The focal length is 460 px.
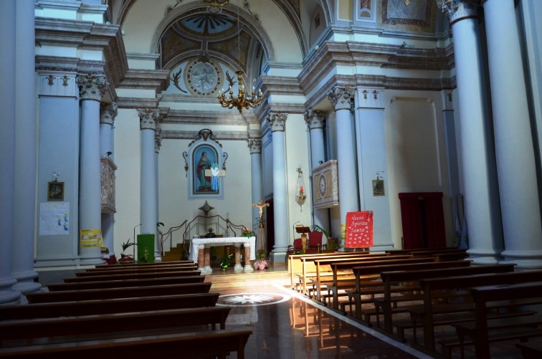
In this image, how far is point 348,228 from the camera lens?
42.2ft

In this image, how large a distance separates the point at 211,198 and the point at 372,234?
1019 cm

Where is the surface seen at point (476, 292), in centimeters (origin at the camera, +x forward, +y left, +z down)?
(376, -169, 93)

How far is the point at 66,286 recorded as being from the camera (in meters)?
5.44

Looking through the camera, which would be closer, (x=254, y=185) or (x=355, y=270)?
(x=355, y=270)

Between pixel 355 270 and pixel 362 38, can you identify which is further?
pixel 362 38

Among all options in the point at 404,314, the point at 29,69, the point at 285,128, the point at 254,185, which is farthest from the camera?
the point at 254,185

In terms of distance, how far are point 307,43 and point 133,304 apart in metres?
14.8

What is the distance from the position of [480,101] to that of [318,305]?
444 centimetres

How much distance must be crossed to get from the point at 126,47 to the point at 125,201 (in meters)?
5.49

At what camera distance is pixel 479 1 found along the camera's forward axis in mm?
7602

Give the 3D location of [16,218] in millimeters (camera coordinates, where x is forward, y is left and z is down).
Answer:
(5762, 3206, 488)

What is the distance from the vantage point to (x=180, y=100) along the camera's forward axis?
21406 millimetres

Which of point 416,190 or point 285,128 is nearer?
point 416,190

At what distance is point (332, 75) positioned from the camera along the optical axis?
561 inches

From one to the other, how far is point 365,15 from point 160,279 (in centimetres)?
1167

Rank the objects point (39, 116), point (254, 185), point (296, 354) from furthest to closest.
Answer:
point (254, 185)
point (39, 116)
point (296, 354)

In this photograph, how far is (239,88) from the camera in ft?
43.6

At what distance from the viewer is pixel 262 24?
57.7 ft

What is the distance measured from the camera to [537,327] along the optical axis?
4.97 metres

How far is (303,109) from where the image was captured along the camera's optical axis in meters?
17.0

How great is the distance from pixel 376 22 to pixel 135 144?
881 cm

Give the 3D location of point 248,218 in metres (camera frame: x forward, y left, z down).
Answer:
(21.25, 1.05, 1.83)
